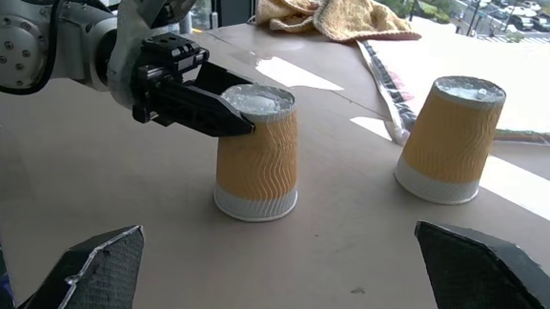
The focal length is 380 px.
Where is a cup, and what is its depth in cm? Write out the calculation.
Position in the image: (254, 190)
Edges: (255, 84), (255, 221)
Apparent span = 221 - 84 = 137 px
True span: about 10.5 cm
Distance = focal length * true span / apparent span = 380 * 10.5 / 137 = 29.1 cm
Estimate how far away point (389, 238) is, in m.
0.277
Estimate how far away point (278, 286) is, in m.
0.246
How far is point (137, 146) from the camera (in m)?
0.379
